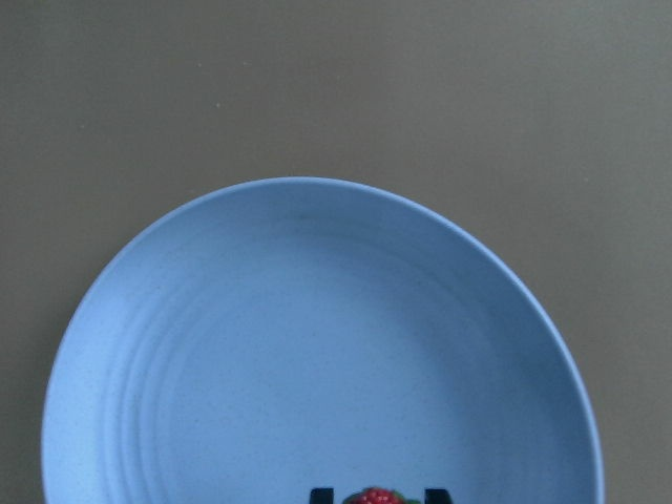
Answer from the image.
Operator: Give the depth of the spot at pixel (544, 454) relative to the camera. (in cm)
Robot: 18.3 cm
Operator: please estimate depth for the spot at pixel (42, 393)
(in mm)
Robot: 249 mm
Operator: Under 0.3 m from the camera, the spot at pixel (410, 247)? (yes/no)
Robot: yes
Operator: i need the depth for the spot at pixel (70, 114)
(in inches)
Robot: 10.1 in
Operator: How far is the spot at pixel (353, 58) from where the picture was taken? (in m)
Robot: 0.227 m
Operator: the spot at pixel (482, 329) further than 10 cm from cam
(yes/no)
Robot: yes
